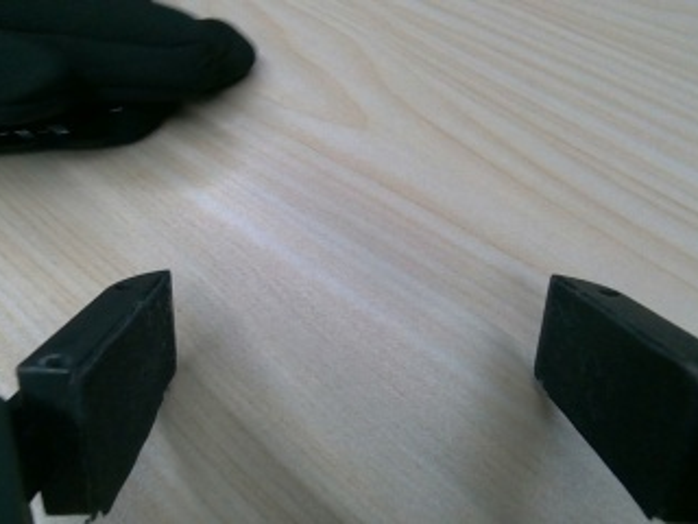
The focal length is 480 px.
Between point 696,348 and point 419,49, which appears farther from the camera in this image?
point 419,49

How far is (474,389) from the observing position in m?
0.11

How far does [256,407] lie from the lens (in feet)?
0.33

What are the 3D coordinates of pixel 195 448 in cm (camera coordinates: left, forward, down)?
(3.1, 9.4, 3.8)

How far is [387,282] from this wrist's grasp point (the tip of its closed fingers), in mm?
11

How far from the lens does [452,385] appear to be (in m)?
0.11

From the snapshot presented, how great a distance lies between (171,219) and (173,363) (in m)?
0.04

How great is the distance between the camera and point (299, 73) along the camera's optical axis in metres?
0.15

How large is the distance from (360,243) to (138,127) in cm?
7.0

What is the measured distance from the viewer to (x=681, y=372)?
65mm

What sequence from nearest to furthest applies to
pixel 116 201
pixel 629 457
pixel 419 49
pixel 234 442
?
1. pixel 629 457
2. pixel 234 442
3. pixel 116 201
4. pixel 419 49

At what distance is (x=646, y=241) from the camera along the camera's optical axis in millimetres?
130

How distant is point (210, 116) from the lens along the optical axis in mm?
135

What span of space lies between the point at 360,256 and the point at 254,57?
0.08 m

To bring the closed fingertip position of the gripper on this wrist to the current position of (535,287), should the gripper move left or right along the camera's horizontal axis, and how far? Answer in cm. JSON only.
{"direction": "right", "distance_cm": 4.6}

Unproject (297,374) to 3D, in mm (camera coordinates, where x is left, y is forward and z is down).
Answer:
(11, 104, 25)

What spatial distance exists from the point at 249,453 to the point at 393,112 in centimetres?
10.2

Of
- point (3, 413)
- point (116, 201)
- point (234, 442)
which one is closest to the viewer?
point (3, 413)

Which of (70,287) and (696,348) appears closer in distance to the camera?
(696,348)

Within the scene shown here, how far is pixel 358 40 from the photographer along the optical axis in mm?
157

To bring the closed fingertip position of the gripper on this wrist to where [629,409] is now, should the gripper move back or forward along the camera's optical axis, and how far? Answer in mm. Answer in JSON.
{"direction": "back", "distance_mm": 39}

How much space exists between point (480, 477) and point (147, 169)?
11.0 cm

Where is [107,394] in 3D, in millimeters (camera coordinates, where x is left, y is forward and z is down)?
(32, 60, 17)

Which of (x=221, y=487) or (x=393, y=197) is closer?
(x=221, y=487)

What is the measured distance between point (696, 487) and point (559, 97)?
119 mm

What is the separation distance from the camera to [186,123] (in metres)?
0.13

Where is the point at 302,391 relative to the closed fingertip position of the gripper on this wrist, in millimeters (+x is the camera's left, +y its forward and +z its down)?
(9, -11, 22)
